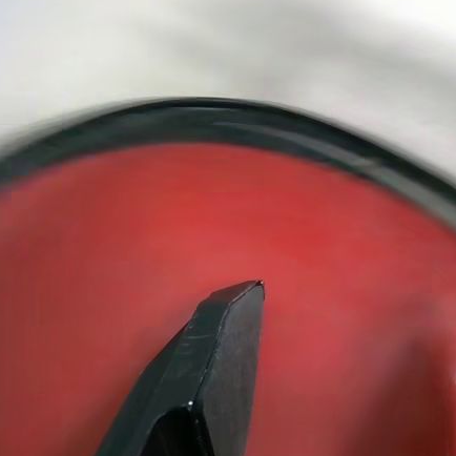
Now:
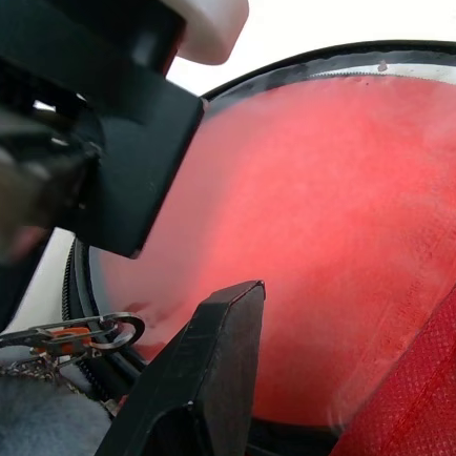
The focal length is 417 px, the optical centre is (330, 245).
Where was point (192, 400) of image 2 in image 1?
on the gripper
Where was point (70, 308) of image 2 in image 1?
out of view
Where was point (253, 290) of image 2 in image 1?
on the gripper
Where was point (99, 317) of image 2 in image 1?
out of view
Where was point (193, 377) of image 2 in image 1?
on the gripper
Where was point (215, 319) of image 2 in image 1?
on the gripper
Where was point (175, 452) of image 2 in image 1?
on the gripper
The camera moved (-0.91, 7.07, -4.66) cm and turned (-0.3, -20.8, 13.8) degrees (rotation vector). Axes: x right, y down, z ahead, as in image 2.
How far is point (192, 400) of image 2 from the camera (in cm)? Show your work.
Match in image 1: it moves with the camera, so can't triangulate
Depth ≈ 6.0 cm
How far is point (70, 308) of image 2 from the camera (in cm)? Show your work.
Match in image 1: out of view, so can't triangulate
Depth ≈ 14.2 cm
